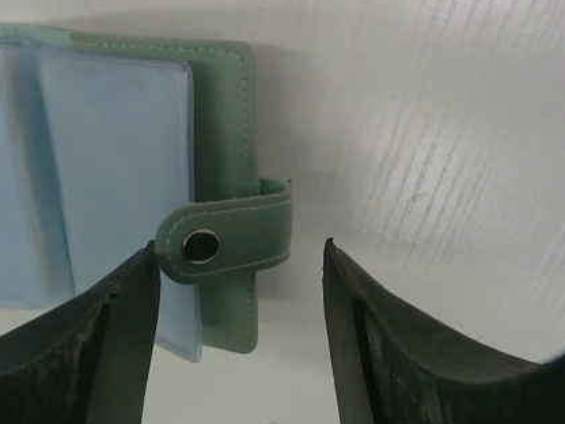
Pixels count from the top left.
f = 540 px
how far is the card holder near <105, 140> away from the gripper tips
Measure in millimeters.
54
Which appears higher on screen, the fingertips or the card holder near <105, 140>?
the card holder near <105, 140>
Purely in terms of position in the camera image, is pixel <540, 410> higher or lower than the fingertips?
lower
